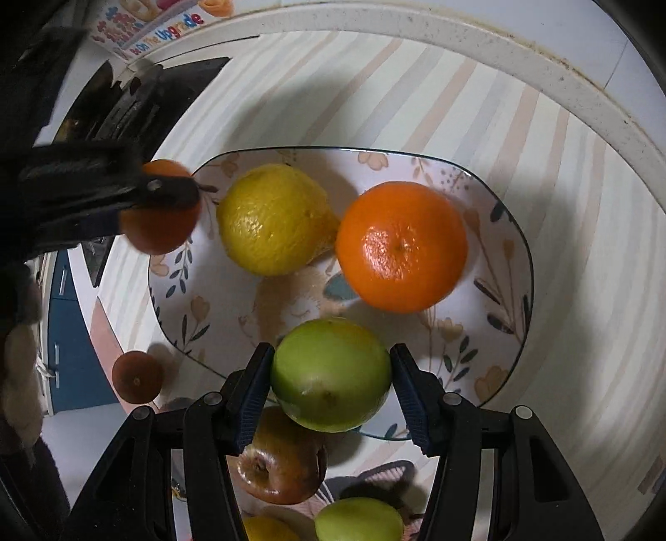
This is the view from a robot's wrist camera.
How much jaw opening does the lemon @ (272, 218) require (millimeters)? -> About 60 millimeters across.
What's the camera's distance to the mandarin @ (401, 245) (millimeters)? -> The depth is 99 millimeters.
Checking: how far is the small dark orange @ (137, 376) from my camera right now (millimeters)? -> About 169 millimeters from the camera.
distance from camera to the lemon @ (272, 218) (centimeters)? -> Estimated at 11.3 centimeters.
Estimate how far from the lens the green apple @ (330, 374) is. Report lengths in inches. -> It's about 3.3 inches away.
